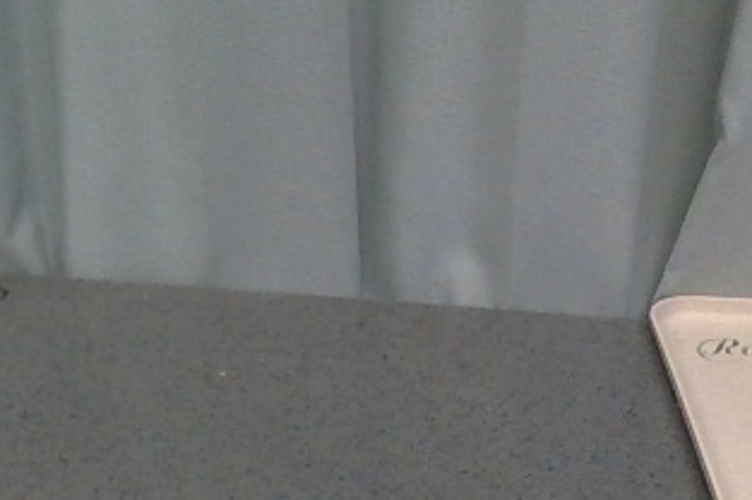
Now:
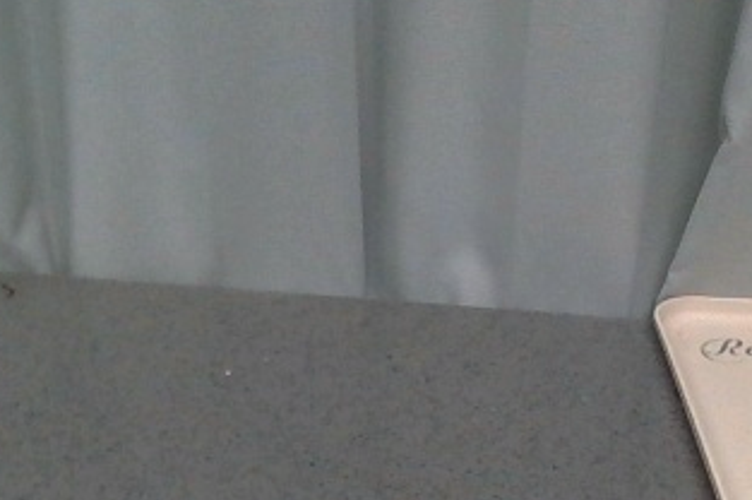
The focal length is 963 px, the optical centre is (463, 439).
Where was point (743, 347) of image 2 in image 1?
[739, 346]
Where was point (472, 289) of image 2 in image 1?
[467, 289]
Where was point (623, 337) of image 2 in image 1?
[619, 337]
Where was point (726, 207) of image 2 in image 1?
[722, 207]
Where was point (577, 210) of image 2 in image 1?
[573, 210]
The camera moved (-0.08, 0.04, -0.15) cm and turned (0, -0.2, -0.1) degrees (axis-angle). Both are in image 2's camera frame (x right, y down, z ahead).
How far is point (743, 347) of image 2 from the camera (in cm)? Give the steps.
In image 1: (739, 346)
Lens distortion: small
Without the rotation = (739, 346) rotated by (0, 0.2, 0.1) degrees = (743, 346)
Parallax in y = 346 − 347 = -1 px, too small to triangulate
Depth by eye ≈ 64.0 cm
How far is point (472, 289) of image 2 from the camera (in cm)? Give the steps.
In image 1: (467, 289)
Lens distortion: small
Without the rotation = (467, 289) rotated by (0, 0.2, 0.1) degrees = (471, 289)
Parallax in x = 471 − 472 = -1 px, too small to triangulate
Depth by eye ≈ 67.3 cm
